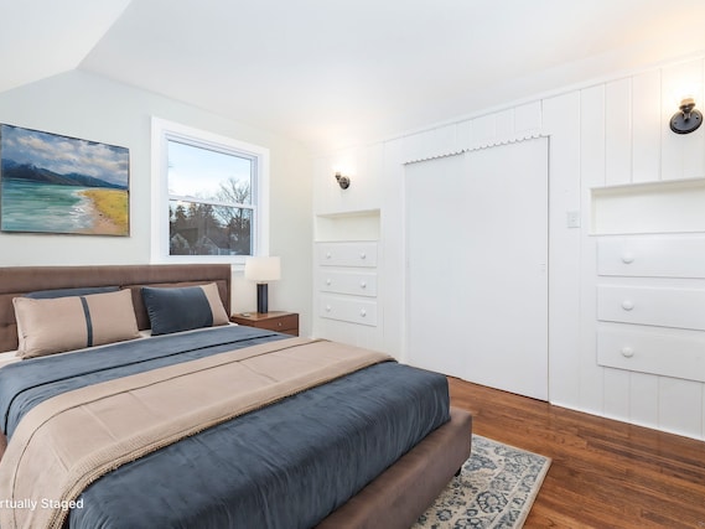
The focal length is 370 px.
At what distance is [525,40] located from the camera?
2.24 m

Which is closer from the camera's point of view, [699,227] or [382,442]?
[382,442]

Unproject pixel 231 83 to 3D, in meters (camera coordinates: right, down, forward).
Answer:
(-0.96, -1.44, 2.96)

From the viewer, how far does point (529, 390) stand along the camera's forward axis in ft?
9.35

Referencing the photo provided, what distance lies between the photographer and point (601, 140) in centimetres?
249

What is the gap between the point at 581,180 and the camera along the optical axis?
2.58 metres

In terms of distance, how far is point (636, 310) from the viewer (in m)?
2.37

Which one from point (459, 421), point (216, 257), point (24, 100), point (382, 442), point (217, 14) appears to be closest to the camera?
point (382, 442)

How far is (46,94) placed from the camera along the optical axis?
2592 millimetres

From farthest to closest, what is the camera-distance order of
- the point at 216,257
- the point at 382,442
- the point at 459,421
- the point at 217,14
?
the point at 216,257, the point at 217,14, the point at 459,421, the point at 382,442

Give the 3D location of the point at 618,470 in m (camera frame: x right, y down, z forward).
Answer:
(1.39, 1.07, 1.84)

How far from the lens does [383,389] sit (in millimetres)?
1590

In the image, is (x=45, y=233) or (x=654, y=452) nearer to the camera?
(x=654, y=452)

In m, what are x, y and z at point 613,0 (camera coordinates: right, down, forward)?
(1.37, -1.38, 1.86)

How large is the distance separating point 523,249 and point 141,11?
2.96 m

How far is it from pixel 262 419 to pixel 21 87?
2790 mm

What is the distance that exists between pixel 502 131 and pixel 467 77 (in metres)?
0.55

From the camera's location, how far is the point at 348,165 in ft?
13.5

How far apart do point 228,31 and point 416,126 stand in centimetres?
188

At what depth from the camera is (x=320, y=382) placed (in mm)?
1637

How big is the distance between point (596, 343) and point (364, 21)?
103 inches

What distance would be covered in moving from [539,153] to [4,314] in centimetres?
380

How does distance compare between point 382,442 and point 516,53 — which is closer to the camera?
point 382,442
